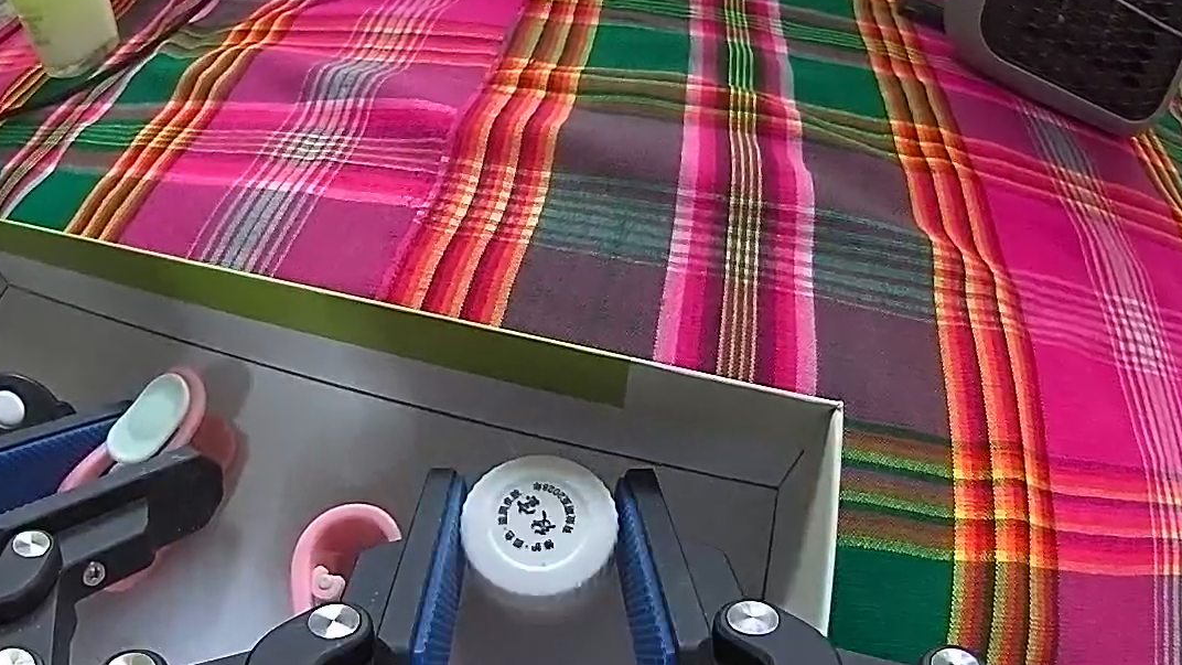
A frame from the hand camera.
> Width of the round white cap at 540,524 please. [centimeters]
2.6
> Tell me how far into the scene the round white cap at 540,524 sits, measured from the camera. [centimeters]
11.0
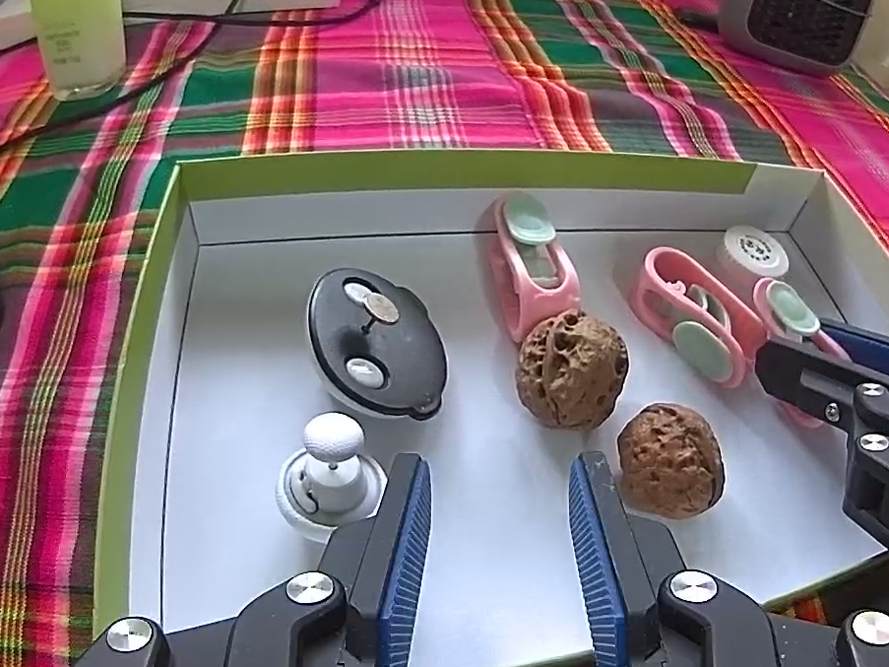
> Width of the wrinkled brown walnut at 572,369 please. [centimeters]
2.8
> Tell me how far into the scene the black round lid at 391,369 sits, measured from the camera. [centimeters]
15.1
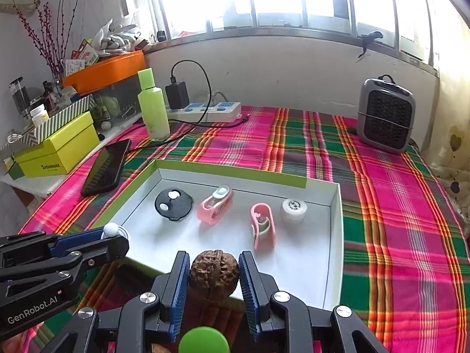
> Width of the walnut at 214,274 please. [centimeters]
2.7
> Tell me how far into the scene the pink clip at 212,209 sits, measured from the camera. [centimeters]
21.5
